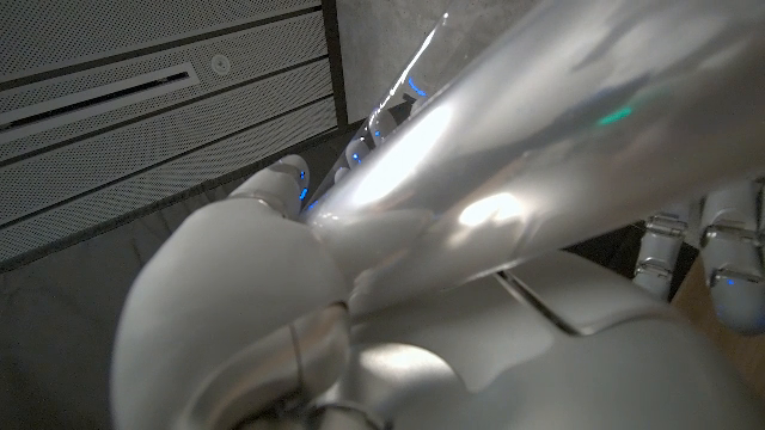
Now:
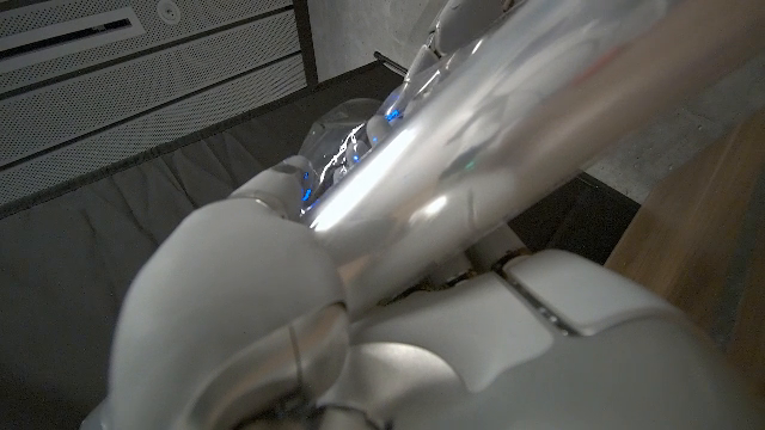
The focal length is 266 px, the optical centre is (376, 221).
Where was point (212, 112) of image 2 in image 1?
[250, 150]
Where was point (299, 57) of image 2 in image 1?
[331, 100]
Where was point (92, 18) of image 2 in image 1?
[158, 72]
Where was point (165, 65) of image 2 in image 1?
[210, 110]
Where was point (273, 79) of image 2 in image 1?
[306, 119]
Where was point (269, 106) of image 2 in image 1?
[304, 146]
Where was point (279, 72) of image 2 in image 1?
[312, 113]
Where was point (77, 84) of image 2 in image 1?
[139, 127]
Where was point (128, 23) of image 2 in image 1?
[186, 75]
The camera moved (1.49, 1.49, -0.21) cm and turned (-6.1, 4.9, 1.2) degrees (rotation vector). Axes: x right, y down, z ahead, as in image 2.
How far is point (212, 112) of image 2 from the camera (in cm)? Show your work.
In image 1: (250, 150)
Lens distortion: small, but non-square pixels can throw off triangulation
Depth: about 132.6 cm
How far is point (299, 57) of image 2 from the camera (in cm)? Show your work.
In image 1: (331, 100)
Lens distortion: small, but non-square pixels can throw off triangulation
Depth: about 143.2 cm
